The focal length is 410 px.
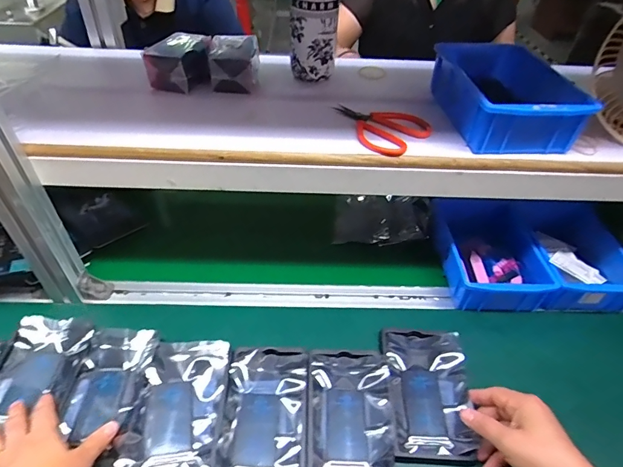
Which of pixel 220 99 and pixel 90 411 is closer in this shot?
pixel 90 411

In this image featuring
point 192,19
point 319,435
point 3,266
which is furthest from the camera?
point 192,19

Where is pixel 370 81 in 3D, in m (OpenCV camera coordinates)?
(0.094, -0.242, 0.651)

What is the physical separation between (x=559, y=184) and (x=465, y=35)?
62.4cm

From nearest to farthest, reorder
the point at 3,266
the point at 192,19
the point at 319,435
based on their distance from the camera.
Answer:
the point at 319,435
the point at 3,266
the point at 192,19

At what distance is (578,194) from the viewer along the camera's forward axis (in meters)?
0.504

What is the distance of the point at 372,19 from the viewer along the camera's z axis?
3.787 ft

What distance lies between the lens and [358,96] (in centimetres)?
64.5

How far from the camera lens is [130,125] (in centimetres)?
61.0

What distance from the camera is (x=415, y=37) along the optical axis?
1075mm

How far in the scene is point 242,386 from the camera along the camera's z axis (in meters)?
0.489

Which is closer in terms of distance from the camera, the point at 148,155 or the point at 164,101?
the point at 148,155

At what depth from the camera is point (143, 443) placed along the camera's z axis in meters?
0.432

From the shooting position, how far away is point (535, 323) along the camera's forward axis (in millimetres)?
603

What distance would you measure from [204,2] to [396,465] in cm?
103.1

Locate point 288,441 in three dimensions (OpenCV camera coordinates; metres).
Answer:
(-0.025, 0.227, 0.449)

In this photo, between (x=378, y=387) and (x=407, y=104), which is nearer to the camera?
(x=378, y=387)

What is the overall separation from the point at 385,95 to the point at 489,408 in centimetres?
45.6

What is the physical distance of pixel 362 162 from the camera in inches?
18.83

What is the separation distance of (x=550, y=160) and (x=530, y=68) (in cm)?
14.7

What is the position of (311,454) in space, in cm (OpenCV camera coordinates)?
(0.0, 23.6, 43.9)

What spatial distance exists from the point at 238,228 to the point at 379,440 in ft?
1.423

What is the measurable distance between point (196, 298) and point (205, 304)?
1.7cm
